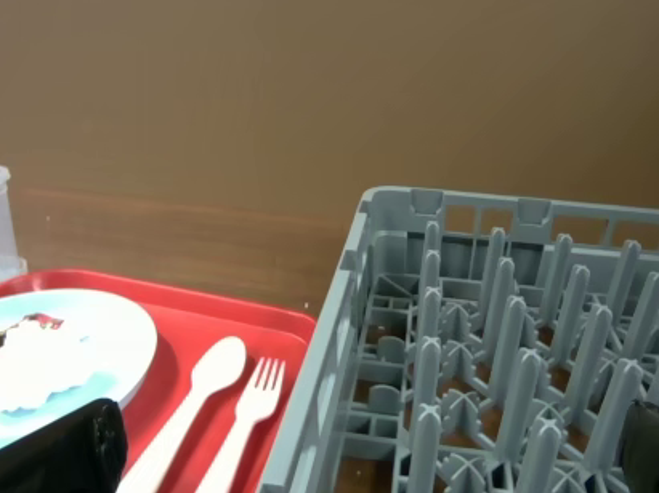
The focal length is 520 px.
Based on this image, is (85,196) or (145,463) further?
(85,196)

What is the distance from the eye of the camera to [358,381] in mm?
375

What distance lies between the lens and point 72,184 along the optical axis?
71.2 cm

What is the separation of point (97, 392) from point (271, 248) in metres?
0.253

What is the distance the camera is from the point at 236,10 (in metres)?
0.563

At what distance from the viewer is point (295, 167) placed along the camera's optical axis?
0.624m

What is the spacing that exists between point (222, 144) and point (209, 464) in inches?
16.16

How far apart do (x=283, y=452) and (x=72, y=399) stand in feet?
0.699

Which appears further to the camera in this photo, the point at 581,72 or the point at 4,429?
the point at 581,72

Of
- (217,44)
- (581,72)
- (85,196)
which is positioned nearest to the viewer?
(581,72)

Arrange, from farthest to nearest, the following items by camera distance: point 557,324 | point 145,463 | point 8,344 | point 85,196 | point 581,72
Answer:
point 85,196
point 581,72
point 557,324
point 8,344
point 145,463

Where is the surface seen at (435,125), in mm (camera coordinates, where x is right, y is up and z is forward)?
(117, 134, 563)

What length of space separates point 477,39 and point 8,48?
21.67 inches

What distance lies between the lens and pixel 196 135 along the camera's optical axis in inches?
25.11

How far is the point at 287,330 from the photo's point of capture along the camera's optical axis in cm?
43.1

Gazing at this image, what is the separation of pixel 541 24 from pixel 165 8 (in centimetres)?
40.1

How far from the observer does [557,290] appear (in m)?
0.425

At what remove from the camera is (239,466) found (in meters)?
0.309

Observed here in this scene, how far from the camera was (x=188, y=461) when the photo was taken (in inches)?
12.52

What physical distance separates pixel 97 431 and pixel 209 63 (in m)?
0.568

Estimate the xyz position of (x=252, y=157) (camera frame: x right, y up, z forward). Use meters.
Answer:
(-0.091, 0.107, 0.632)

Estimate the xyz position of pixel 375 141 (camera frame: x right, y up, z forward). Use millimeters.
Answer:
(54, 119, 587)

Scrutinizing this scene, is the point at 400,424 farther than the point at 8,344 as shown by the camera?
No
